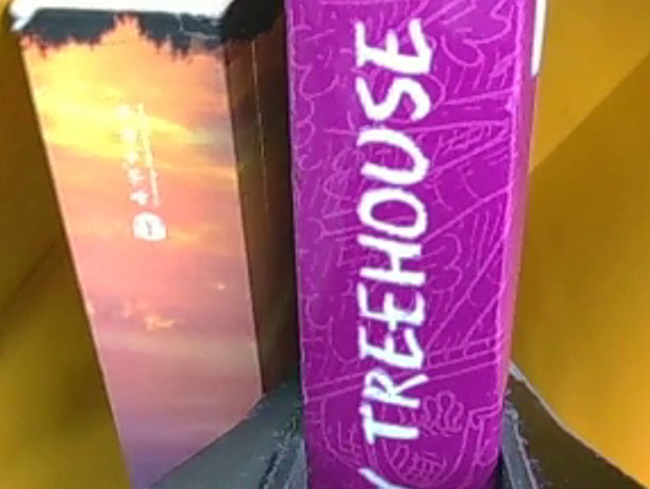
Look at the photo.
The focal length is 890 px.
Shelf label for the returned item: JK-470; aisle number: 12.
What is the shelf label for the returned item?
The shelf label is JK-470.
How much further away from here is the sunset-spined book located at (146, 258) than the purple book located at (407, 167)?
0.028 m
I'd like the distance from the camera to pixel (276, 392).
0.121 m
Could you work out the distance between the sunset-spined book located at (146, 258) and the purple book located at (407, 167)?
0.043 m
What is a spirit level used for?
A spirit level is used to check whether a surface is perfectly horizontal or vertical.
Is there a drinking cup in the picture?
No, there isn't.
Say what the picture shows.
A purple book-like item with white lettering stands beside another item with a sunset design, against a yellow background.
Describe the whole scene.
Two upright, book-like items stand side by side in front of a yellow-orange background. The left one has a sunset sky design, and the right one is purple with the word TREEHOUSE in white. Dark gripper parts show at the bottom of the view.
